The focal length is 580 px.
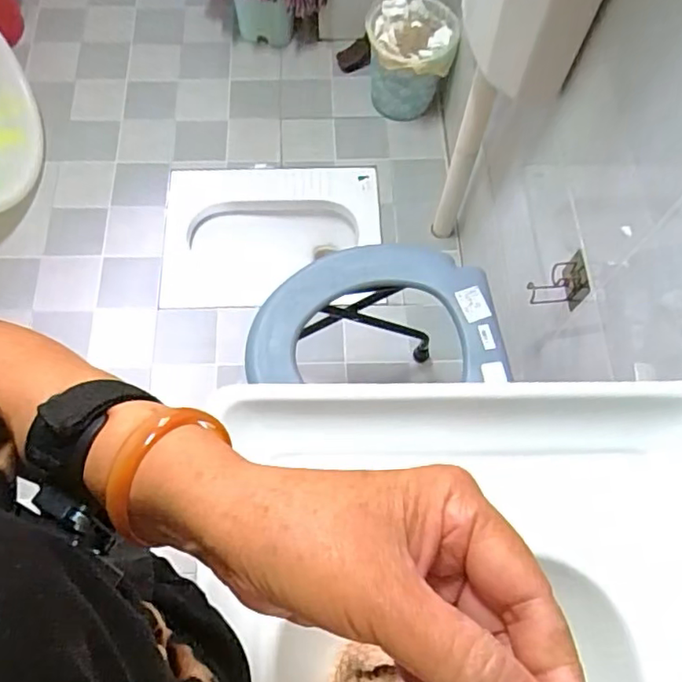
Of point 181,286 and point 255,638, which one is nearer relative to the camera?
point 255,638

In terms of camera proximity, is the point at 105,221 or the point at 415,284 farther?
the point at 105,221

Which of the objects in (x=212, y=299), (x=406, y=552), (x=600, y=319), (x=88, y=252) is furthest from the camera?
(x=212, y=299)

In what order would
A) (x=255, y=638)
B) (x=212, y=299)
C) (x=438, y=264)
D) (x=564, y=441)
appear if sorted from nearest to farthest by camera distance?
(x=255, y=638), (x=564, y=441), (x=438, y=264), (x=212, y=299)

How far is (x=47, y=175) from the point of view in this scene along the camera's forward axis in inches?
62.17

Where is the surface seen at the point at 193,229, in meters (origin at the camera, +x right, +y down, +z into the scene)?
(-0.416, -0.315, 1.621)

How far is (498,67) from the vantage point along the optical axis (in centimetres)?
94.6

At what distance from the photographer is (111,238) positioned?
1.537 m

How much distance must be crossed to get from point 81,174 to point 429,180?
3.196 feet

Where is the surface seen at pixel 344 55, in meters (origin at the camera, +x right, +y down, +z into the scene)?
(0.008, -0.870, 1.778)

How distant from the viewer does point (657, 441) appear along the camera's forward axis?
52.6 cm

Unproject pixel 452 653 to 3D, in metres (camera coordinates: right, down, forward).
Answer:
(0.031, 0.088, 0.167)

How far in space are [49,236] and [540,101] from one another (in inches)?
48.60

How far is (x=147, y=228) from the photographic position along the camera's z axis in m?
1.562

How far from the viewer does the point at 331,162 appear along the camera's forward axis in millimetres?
1668

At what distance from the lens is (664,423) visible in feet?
1.719

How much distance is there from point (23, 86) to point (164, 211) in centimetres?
53.3

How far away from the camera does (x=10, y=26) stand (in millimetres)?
1648

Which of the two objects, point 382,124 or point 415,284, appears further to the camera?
point 382,124

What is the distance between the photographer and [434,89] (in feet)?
5.186

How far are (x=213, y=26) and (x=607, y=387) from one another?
185.1 cm

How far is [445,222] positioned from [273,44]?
84.4 centimetres

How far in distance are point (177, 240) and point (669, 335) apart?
121.6 cm
